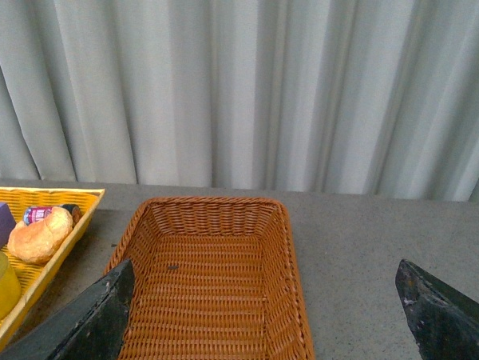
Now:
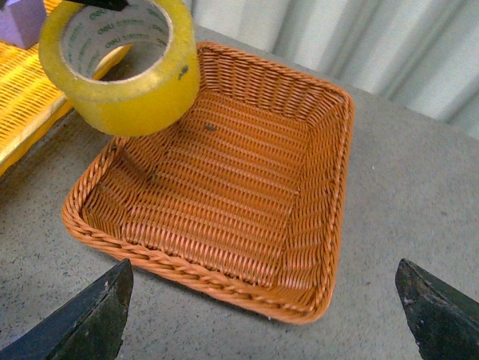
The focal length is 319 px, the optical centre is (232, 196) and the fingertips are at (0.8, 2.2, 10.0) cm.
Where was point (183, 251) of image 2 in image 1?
out of view
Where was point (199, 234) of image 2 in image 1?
out of view
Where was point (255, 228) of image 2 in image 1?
[236, 346]
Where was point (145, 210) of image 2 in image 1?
out of view
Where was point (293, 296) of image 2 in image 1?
out of view
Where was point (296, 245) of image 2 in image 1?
[276, 349]
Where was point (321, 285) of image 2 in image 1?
out of view
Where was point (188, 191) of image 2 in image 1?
[165, 332]
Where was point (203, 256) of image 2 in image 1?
out of view
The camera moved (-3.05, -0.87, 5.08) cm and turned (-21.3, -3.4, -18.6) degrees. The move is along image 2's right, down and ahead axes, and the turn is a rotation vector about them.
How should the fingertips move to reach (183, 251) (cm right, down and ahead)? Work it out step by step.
In image 1: out of view, so can't triangulate
Depth by eye ≈ 31.3 cm
Right of the camera = (x − centre x) × depth ÷ focal length = (183 − 232) × 31.3 ÷ 319 = -4.8 cm
Down from the camera = (y − centre y) × depth ÷ focal length = (251 − 196) × 31.3 ÷ 319 = 5.4 cm
From the fingertips = (right, down, depth) − fingertips = (-4.8, 5.4, 31.3) − (0.8, 2.2, 10.0) = (-5.6, 3.2, 21.3) cm
Between the fingers? no
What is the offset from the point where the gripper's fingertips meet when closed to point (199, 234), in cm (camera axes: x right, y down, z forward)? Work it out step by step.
In image 1: out of view, so can't triangulate
Depth by eye ≈ 32.8 cm
Right of the camera = (x − centre x) × depth ÷ focal length = (199 − 232) × 32.8 ÷ 319 = -3.4 cm
Down from the camera = (y − centre y) × depth ÷ focal length = (234 − 196) × 32.8 ÷ 319 = 3.9 cm
From the fingertips = (right, down, depth) − fingertips = (-3.4, 3.9, 32.8) − (0.8, 2.2, 10.0) = (-4.2, 1.7, 22.8) cm
Between the fingers? no
